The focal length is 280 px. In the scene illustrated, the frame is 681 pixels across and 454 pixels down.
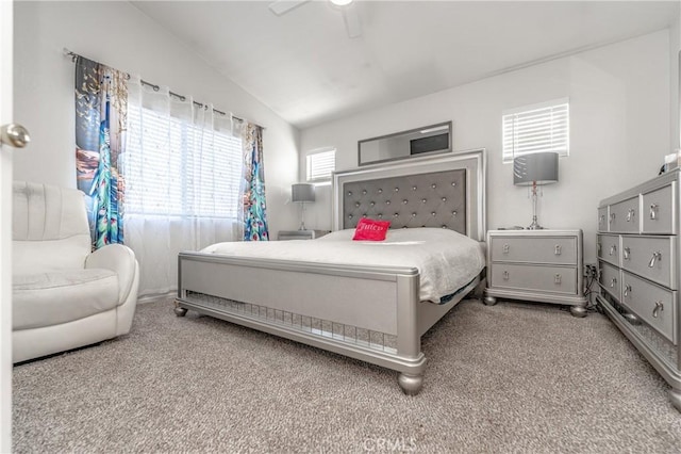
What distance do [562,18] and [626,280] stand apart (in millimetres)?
2061

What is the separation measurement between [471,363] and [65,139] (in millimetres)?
3343

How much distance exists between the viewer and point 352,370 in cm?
140

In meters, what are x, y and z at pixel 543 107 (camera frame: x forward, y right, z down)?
(2.72, 1.94, -1.15)

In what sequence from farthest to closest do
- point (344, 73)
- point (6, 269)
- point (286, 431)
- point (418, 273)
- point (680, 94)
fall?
point (344, 73) → point (680, 94) → point (418, 273) → point (286, 431) → point (6, 269)

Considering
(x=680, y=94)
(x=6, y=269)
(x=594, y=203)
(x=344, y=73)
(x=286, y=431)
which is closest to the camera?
(x=6, y=269)

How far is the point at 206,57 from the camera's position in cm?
322

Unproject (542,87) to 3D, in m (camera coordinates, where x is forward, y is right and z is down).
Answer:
(2.74, 1.94, -1.34)

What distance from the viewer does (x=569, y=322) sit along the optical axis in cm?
211

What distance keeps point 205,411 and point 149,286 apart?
217 cm

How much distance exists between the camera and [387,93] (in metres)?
3.38

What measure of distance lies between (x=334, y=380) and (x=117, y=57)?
10.8 feet

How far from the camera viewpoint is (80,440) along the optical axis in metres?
0.95

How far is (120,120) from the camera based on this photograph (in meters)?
2.56

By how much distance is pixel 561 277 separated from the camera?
2322 millimetres

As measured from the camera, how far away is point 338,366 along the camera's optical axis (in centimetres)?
145

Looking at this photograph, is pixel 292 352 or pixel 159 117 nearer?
pixel 292 352

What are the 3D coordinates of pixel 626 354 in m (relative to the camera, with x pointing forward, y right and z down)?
(1.56, 1.57, 0.70)

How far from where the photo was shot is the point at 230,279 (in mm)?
1887

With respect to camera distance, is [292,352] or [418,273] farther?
[292,352]

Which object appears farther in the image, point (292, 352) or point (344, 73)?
point (344, 73)

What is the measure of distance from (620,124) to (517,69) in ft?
3.35

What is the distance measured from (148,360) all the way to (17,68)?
233 cm
